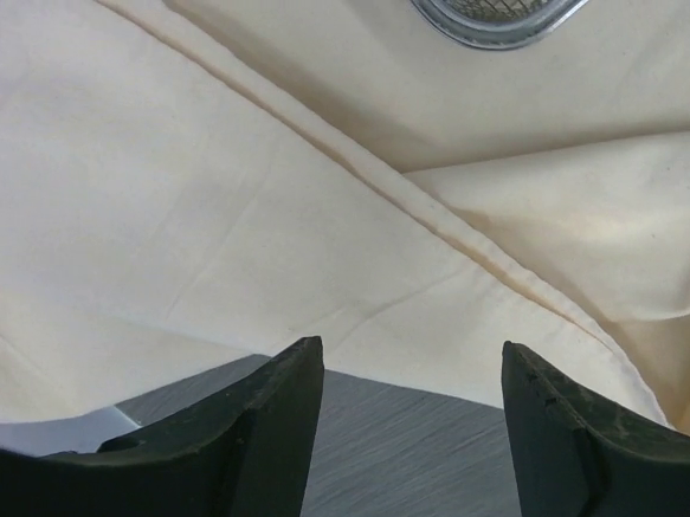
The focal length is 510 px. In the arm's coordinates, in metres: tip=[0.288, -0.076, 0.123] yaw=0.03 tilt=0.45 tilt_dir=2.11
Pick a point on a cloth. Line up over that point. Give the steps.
Cloth: pixel (232, 176)
Where the gripper would land: (465, 223)
Offset right in the image ≈ -0.119 m
Offset up in the image ≈ 0.015 m
Image right, in the arm's axes = (cos(yaw), sin(yaw)) = (cos(0.03), sin(0.03)) = (1.000, 0.030)
Image up, in the arm's axes = (-sin(yaw), cos(yaw)) = (-0.030, 1.000)
Move = offset right * image right + offset up * image up = -0.119 * (1.000, 0.030) + 0.015 * (-0.030, 1.000) = (-0.119, 0.011) m
Target = tip + move = (0.288, -0.076) + (-0.119, 0.011) = (0.169, -0.065) m
Distance to move = sqrt((-0.119)^2 + 0.011^2) = 0.120 m
Lined up before moving (within 0.02 m)? 0.120 >= 0.02, so no
